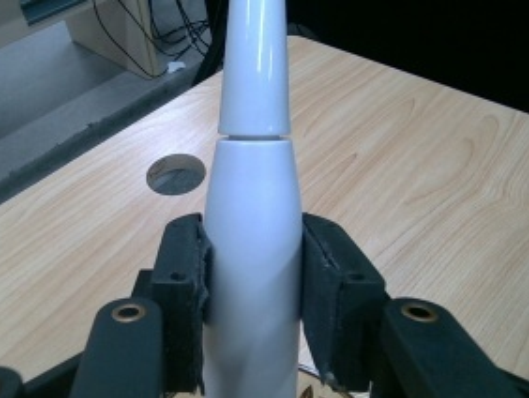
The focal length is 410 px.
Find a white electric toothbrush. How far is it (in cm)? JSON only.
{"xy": [254, 207], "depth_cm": 8.9}
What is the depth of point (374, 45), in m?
1.225
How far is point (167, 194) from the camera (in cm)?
32.8
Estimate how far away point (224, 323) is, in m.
0.093
